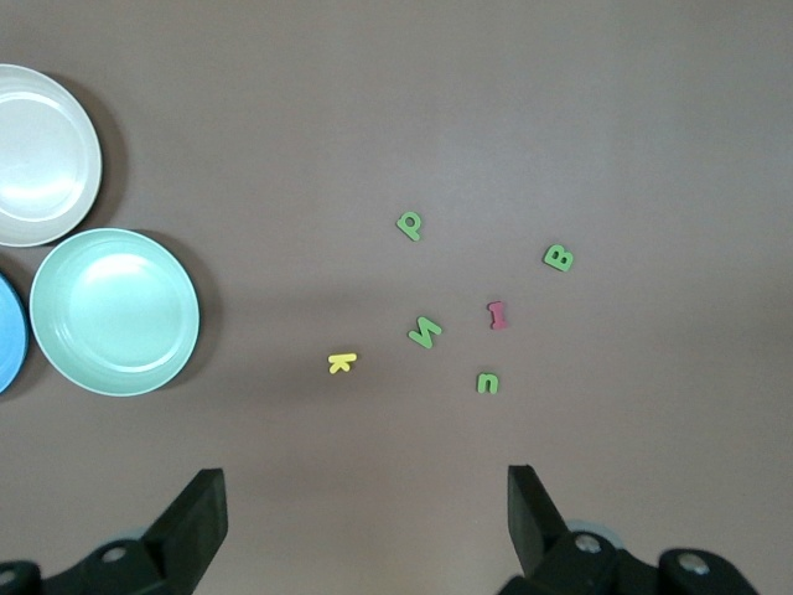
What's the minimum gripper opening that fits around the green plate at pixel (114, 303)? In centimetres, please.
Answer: about 19.5 centimetres
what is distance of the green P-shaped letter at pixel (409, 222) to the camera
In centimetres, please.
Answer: about 56.3 centimetres
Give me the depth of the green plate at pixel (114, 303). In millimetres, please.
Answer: about 575 millimetres
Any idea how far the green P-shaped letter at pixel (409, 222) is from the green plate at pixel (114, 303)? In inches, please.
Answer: about 14.5 inches
